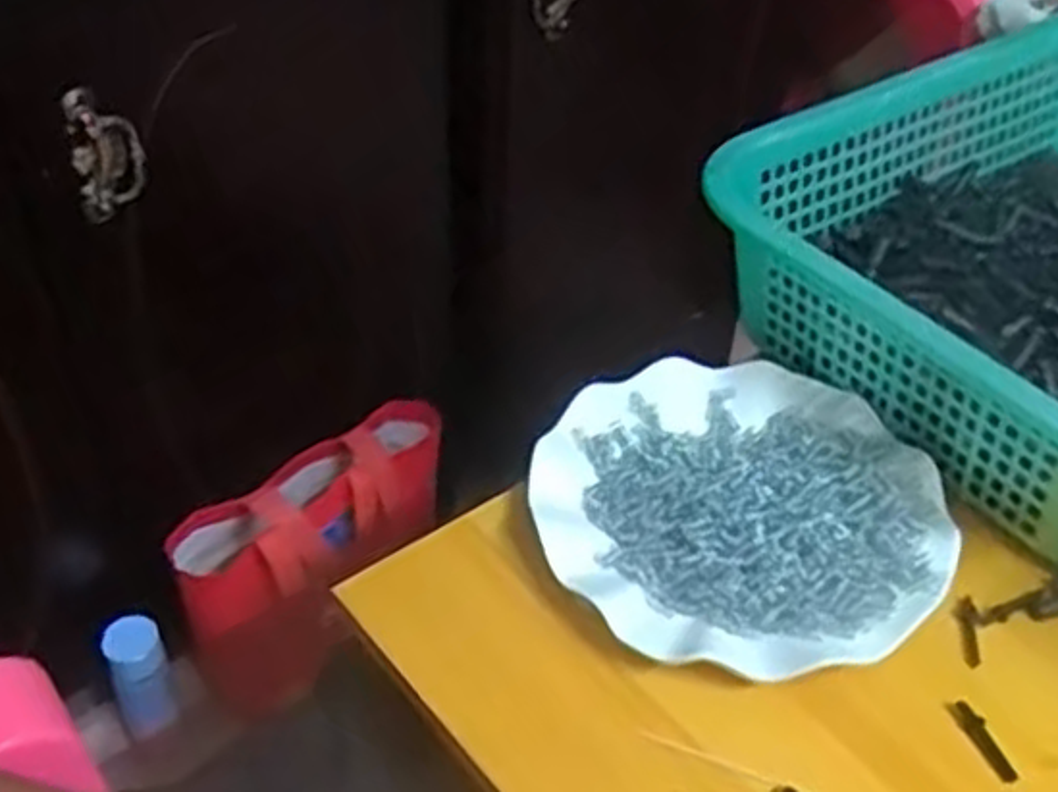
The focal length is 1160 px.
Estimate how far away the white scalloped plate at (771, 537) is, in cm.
53.1
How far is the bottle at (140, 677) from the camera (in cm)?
92.6
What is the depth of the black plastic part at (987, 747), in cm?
45.5
